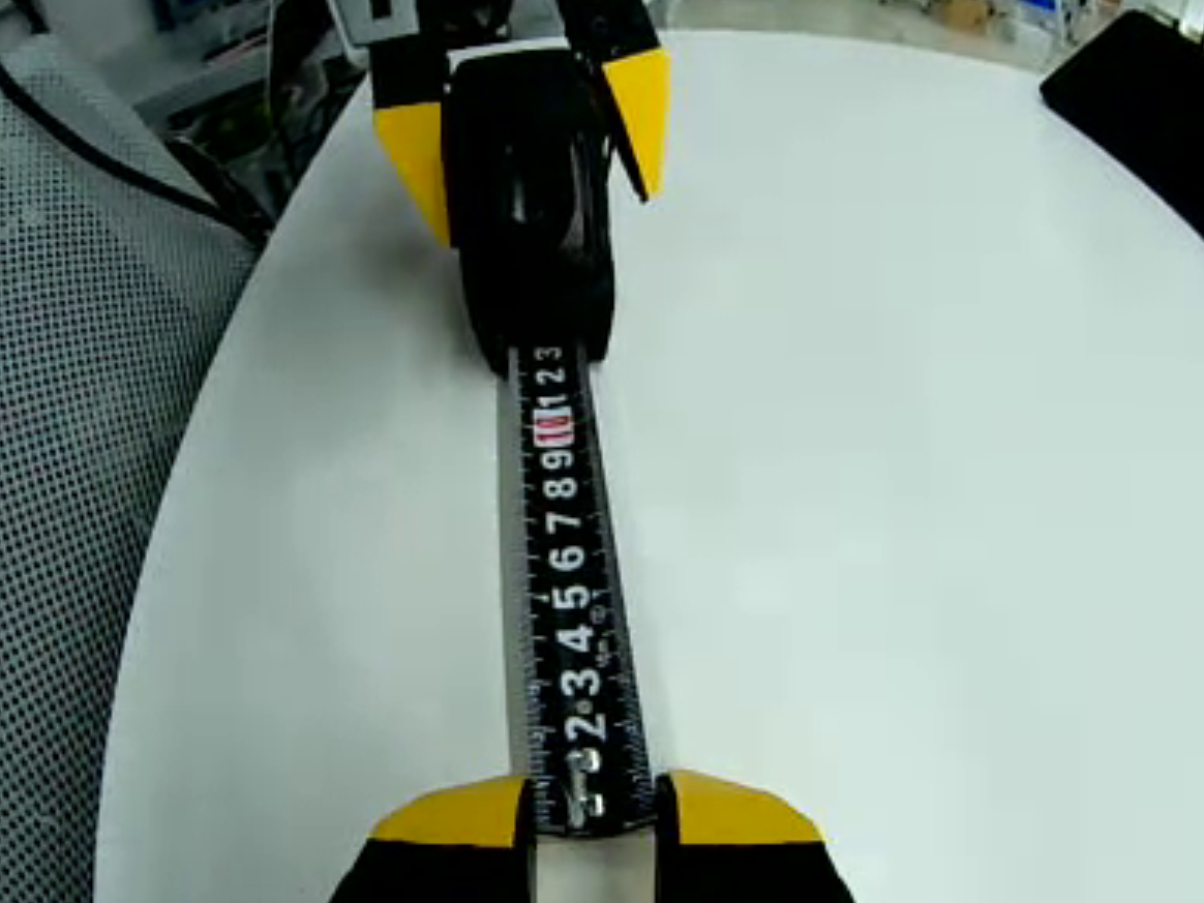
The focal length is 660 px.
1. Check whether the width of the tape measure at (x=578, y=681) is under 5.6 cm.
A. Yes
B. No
A
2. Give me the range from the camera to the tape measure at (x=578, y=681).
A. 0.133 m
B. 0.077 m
A
